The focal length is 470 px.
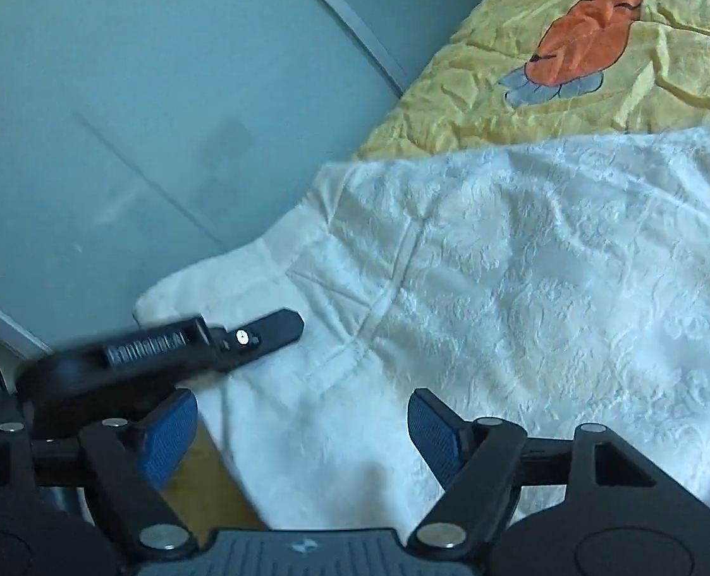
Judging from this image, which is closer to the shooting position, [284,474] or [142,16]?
[284,474]

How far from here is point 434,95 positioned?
392 mm

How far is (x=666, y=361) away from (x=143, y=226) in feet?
2.144

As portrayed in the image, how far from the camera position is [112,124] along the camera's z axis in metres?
0.580

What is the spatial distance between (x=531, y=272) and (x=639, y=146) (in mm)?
83

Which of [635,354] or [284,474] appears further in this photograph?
[284,474]

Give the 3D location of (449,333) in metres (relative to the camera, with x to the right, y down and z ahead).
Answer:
(0.041, 0.020, 0.201)

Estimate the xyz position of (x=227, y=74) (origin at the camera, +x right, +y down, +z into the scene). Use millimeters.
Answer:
(-192, -336, 669)

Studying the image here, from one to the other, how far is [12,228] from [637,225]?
0.681m

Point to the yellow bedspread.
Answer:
(689,10)

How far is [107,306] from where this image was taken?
2.021ft

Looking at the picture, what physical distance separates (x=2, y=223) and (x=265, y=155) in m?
0.419

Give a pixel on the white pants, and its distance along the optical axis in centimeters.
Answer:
[532, 306], 18.2 centimeters

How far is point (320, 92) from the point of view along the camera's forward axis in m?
0.768

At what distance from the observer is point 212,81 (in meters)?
0.657

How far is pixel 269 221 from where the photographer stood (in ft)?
2.453

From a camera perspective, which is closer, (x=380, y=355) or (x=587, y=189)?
(x=587, y=189)

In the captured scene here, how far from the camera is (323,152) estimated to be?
78.8 centimetres

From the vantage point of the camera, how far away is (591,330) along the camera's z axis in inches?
6.31
